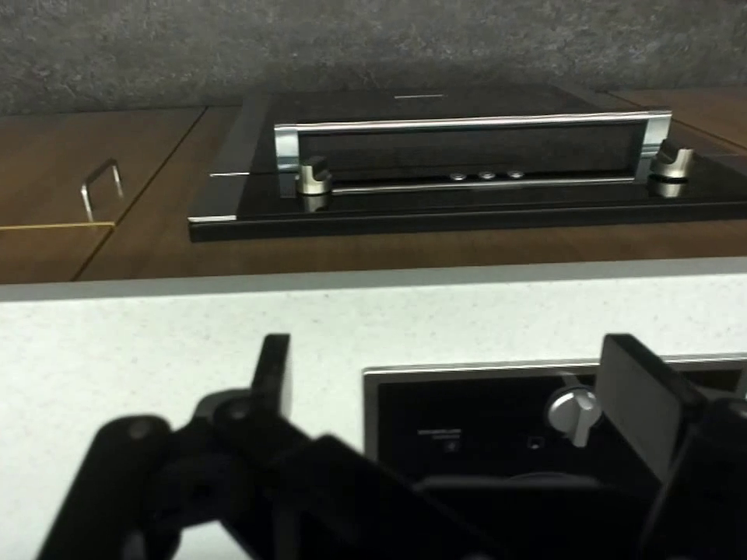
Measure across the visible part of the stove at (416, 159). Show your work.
Actual size: about 59.3 cm
Edges: (211, 168), (723, 148)
Size in pixels = sqrt((723 - 211)^2 + (168 - 148)^2) = 512 px
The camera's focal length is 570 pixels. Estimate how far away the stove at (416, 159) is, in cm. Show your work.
Depth = focal length * actual size / size in pixels = 570 * 59.3 / 512 = 66.0 cm
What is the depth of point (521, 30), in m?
1.131
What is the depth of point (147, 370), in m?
0.427
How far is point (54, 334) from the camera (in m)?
0.409
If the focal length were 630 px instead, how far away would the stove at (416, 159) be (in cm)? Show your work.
Depth = focal length * actual size / size in pixels = 630 * 59.3 / 512 = 73.0 cm
